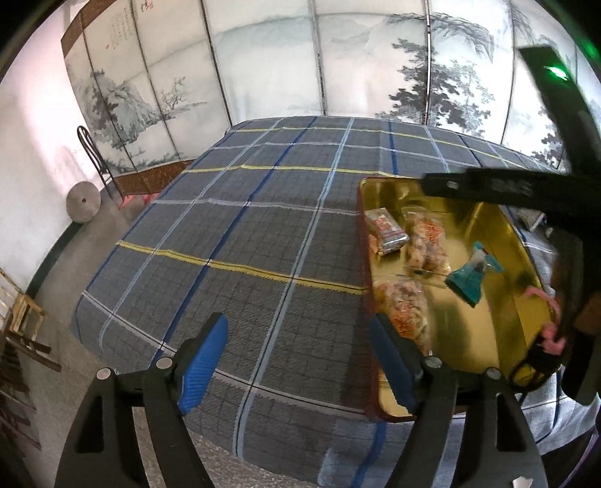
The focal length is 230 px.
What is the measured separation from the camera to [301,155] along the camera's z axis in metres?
0.407

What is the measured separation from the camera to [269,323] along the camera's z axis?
19.6cm

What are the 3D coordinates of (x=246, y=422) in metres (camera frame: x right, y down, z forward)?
(-0.040, 0.128, 0.139)

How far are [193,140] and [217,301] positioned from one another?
134.4 cm

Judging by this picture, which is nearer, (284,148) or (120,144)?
(284,148)

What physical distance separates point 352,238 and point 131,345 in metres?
0.274

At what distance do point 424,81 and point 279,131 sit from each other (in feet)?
2.493

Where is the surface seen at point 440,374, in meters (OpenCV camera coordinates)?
(0.045, 0.038, 0.057)

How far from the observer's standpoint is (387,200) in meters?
0.259

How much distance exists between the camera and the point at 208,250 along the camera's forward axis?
0.265 m

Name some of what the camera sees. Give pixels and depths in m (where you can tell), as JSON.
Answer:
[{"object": "gold-lined tin", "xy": [484, 240]}, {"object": "plaid-covered table", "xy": [240, 240], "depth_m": 0.269}, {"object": "teal packet", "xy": [469, 276], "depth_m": 0.179}, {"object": "small wrapped packet", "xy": [387, 232], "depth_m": 0.218}]

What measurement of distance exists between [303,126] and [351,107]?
58.6 cm

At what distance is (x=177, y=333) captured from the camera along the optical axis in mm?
195

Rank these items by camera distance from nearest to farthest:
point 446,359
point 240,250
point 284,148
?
1. point 446,359
2. point 240,250
3. point 284,148

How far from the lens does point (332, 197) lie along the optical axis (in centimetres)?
30.5

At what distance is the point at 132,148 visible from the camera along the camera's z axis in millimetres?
1261

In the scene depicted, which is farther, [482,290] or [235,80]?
[235,80]

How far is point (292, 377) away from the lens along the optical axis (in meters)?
0.163
